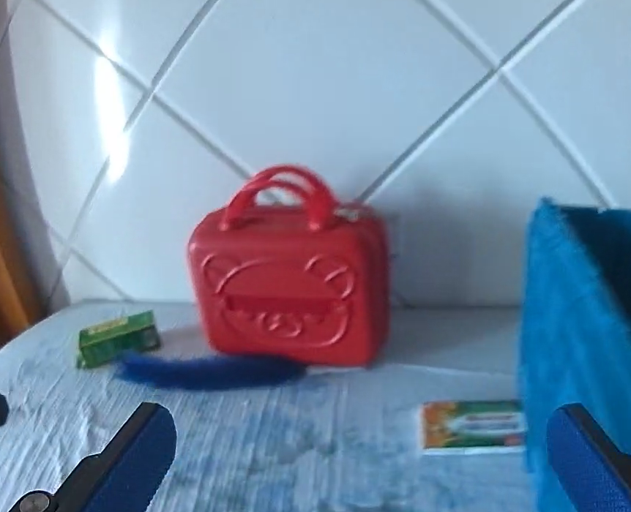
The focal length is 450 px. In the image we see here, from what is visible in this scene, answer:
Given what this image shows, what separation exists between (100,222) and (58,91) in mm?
289

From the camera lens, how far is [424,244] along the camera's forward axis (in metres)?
0.767

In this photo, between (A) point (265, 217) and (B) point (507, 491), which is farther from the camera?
(A) point (265, 217)

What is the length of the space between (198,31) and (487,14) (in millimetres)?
462

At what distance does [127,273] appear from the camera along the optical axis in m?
0.910

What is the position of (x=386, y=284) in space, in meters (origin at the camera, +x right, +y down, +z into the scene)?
(0.101, 0.040, 0.637)

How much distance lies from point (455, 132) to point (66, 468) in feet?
2.563

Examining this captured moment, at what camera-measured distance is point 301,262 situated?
59.7 centimetres

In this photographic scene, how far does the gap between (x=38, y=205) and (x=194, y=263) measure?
528mm

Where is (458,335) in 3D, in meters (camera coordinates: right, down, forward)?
(0.238, 0.133, 0.716)

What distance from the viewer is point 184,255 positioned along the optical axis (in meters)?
0.864

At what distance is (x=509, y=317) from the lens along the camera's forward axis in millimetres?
740

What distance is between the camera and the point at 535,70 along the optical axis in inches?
23.65

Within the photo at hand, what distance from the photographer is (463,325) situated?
0.738 m

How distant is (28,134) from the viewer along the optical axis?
0.802 m

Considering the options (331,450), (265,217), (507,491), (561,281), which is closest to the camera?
(561,281)

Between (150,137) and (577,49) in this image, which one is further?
(150,137)

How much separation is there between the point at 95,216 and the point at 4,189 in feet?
0.930

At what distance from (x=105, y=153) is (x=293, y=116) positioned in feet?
1.267

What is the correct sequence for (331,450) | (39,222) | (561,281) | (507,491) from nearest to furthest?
(561,281) → (507,491) → (331,450) → (39,222)

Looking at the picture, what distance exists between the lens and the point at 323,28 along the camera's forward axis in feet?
2.088

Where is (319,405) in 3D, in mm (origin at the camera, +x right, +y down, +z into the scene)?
(3, 211, 611)

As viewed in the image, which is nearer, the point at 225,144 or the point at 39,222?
the point at 225,144
